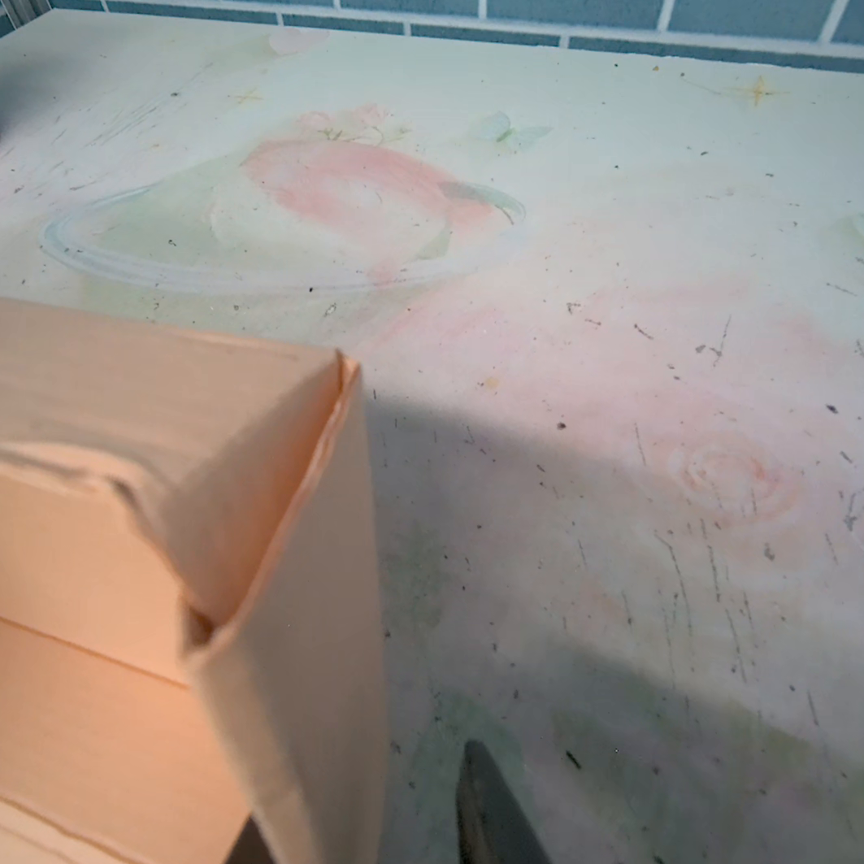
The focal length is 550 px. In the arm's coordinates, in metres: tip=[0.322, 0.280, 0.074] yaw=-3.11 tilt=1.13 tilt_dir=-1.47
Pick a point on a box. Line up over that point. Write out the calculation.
Box: pixel (96, 681)
Spot straight below the gripper: (405, 818)
Offset right in the image: about -0.092 m
Offset up in the image: about 0.033 m
Image right, in the arm's axes = (cos(yaw), sin(yaw)) = (cos(-3.11), sin(-3.11)) = (-1.000, -0.032)
Image up, in the arm's axes = (-sin(yaw), cos(yaw)) = (0.032, -1.000)
Move = offset right * image right + offset up * image up = -0.092 * (-1.000, -0.032) + 0.033 * (0.032, -1.000) = (0.093, -0.030) m
Target = tip + move = (0.322, 0.280) + (0.093, -0.030) = (0.415, 0.250) m
Distance to move = sqrt(0.093^2 + (-0.030)^2) = 0.098 m
Already lined up (within 0.02 m)? 0.098 >= 0.02, so no
